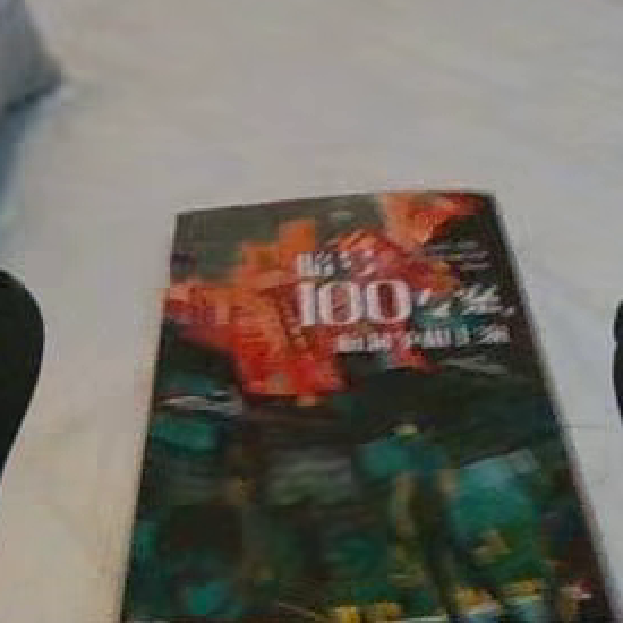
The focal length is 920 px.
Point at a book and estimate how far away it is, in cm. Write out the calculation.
Position in the image: (361, 490)
Endpoints: (149, 418), (563, 429)
Apparent size = sqrt((563 - 149)**2 + (429 - 418)**2) = 414 px
Real size ~ 14.1 cm
Distance = focal length * real size / apparent size = 920 * 14.1 / 414 = 31.3 cm
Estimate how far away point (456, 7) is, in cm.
59.2
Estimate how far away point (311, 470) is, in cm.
30.1
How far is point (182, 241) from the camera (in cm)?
39.8
